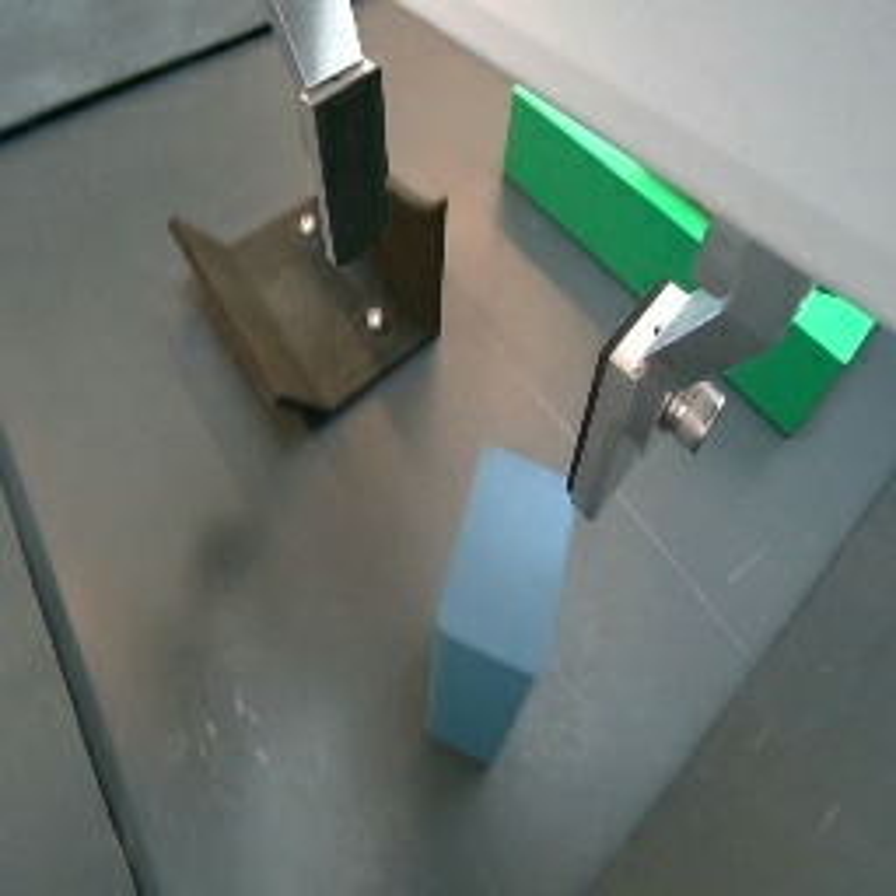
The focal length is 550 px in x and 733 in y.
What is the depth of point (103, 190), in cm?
37.1
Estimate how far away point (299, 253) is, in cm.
34.3
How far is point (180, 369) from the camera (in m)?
0.312
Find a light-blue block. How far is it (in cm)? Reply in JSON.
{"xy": [502, 589], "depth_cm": 15.8}
